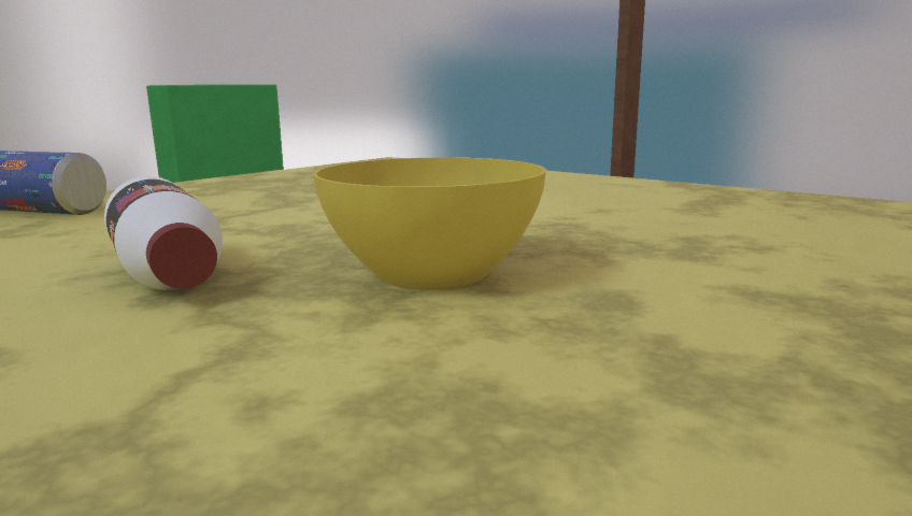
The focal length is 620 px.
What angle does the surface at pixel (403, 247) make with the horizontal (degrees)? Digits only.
61
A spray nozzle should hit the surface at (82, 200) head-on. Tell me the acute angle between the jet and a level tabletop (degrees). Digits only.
0
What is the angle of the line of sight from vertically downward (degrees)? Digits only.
75
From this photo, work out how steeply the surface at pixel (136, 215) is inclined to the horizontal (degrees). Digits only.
48
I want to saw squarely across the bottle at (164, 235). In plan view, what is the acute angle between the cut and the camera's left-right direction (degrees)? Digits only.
32
